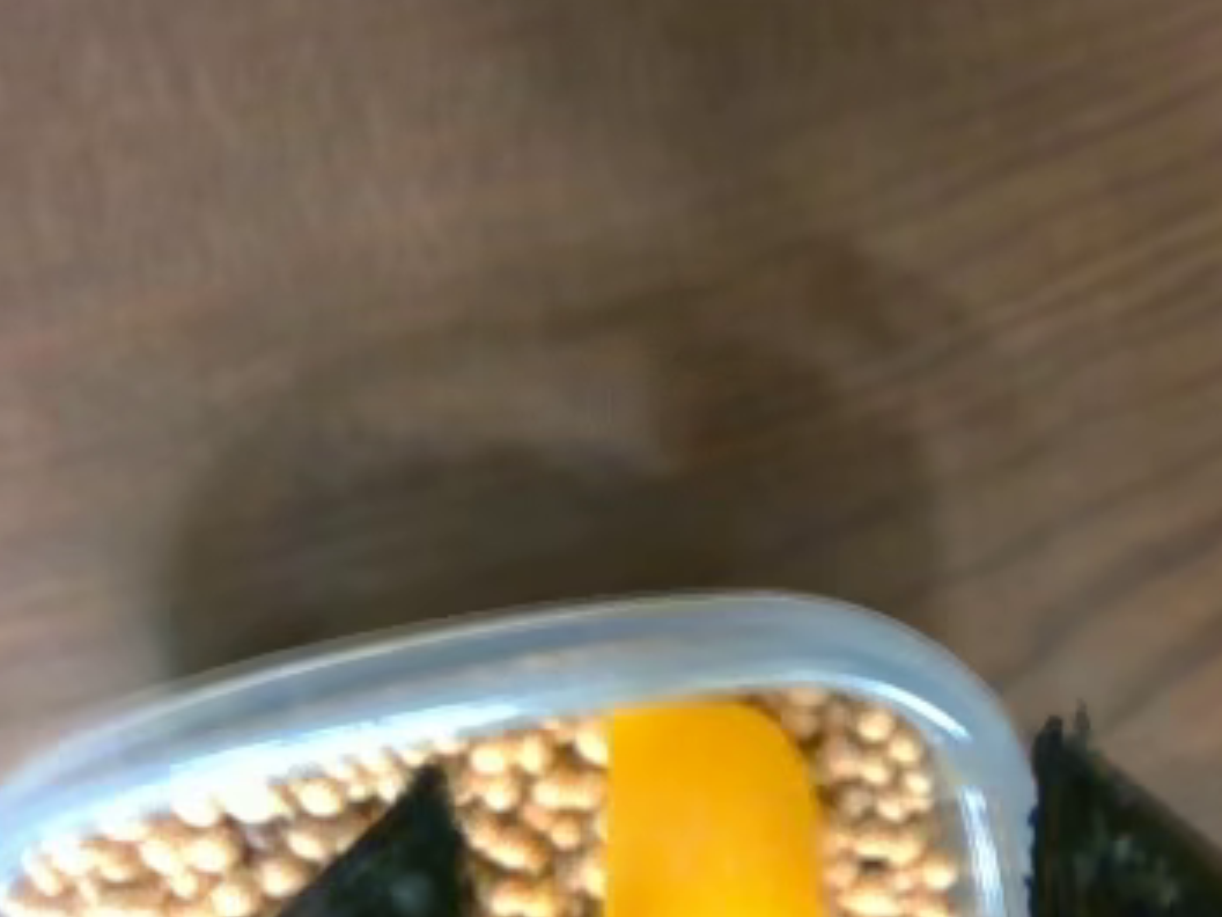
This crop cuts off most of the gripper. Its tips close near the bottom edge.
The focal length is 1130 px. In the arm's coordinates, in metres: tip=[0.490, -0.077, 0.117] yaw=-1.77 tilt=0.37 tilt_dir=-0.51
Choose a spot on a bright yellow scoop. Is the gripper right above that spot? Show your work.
Bright yellow scoop: pixel (713, 911)
Spot straight below the gripper: (666, 692)
Offset right in the image ~ 0.006 m
Offset up in the image ~ -0.031 m
Image right, in the arm's axes = (cos(yaw), sin(yaw)) = (cos(-1.77), sin(-1.77)) = (-0.198, -0.980)
Image up, in the arm's axes = (-sin(yaw), cos(yaw)) = (0.980, -0.198)
Move = offset right * image right + offset up * image up = 0.006 * (-0.198, -0.980) + (-0.031) * (0.980, -0.198) = (-0.032, 0.000) m
Target = tip + move = (0.490, -0.077) + (-0.032, 0.000) = (0.458, -0.077) m
Distance to move = sqrt((-0.032)**2 + 0.000**2) = 0.032 m
Lined up (within 0.02 m)? 0.032 >= 0.02, so no
